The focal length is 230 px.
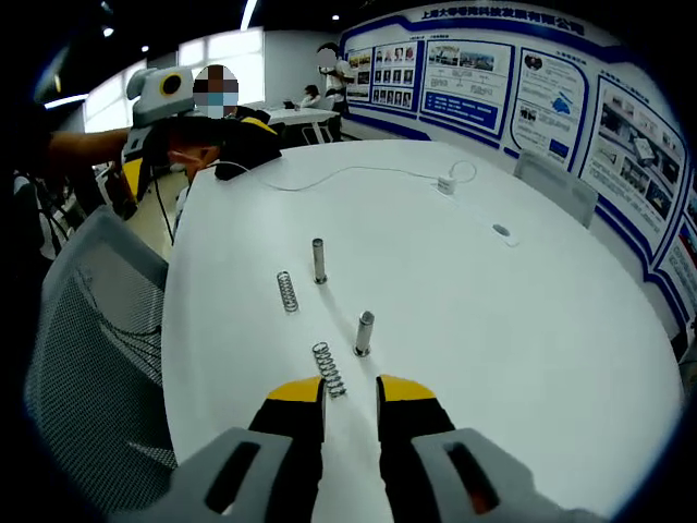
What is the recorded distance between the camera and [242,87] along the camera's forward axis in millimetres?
2827

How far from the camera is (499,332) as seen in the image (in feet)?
0.74

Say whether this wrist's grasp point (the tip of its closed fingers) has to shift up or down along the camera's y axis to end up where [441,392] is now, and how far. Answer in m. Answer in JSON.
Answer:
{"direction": "down", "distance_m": 0.053}

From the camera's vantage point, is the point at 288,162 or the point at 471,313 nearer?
the point at 471,313

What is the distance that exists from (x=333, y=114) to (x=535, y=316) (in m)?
2.29

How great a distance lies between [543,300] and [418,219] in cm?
26.1

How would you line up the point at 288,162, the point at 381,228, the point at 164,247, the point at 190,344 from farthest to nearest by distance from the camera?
the point at 164,247 > the point at 288,162 > the point at 381,228 > the point at 190,344

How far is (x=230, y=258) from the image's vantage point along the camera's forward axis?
301 mm

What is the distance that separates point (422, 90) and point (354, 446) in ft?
10.42

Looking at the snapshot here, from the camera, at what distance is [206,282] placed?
0.870 ft

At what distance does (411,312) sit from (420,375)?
7.6 cm

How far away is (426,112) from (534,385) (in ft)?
9.82

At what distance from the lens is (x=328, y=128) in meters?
2.17

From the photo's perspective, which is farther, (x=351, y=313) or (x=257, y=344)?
(x=351, y=313)

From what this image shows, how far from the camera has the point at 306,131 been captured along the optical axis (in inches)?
80.76

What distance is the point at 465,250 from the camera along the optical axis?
1.114ft

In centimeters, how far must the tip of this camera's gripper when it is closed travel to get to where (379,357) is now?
8.8

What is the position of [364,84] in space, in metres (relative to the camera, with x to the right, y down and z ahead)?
(0.200, -3.131, 2.953)

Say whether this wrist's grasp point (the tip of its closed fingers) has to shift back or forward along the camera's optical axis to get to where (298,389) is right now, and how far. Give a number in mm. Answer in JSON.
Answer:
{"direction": "back", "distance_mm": 33}

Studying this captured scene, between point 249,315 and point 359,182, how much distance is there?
389 mm

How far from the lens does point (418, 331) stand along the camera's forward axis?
0.23 metres

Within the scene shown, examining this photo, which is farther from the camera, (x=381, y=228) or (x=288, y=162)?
(x=288, y=162)

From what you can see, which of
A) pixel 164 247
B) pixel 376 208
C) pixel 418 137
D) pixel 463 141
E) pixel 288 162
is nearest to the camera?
pixel 376 208

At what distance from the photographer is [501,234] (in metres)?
0.39

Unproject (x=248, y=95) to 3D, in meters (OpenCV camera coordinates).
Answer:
(-1.902, -3.204, 2.995)

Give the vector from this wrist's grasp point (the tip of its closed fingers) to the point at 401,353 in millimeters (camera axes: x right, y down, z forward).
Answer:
(44, 21, 86)

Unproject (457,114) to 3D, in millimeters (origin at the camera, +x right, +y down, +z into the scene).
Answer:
(1138, -1670, 1874)
